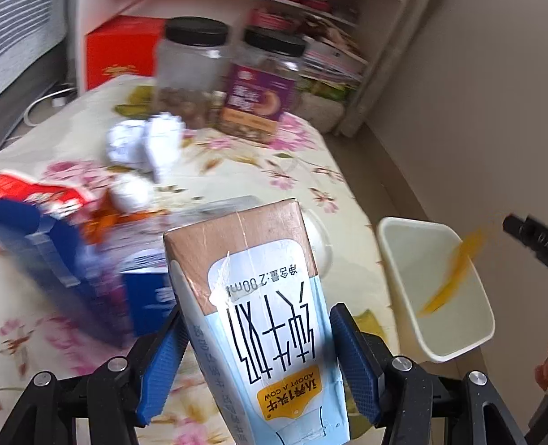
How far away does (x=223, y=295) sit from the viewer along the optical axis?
0.084 meters

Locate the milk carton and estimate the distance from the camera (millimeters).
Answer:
(261, 330), 87 millimeters

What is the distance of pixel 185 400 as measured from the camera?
176 millimetres

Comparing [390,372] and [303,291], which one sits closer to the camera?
[390,372]

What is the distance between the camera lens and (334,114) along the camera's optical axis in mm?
946

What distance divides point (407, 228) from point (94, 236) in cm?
42.7

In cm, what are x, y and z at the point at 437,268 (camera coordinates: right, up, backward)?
(32.4, -8.6, -47.3)

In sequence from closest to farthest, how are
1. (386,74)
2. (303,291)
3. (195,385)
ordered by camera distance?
(303,291), (195,385), (386,74)

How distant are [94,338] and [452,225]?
0.838m

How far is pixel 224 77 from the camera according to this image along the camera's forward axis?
1.129 ft

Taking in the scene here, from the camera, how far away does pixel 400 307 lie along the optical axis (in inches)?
12.03

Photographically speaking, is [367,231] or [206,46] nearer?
[206,46]

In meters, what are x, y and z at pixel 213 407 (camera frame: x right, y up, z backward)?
(-0.047, -0.146, -0.179)

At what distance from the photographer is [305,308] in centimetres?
9.4

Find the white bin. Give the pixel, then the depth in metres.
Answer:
(432, 287), 0.479 metres

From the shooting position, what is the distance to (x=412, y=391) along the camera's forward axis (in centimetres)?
5.8

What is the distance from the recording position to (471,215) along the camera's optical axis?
61.9cm

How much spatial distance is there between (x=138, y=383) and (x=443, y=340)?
1.785 ft

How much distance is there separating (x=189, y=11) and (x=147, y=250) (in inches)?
45.96
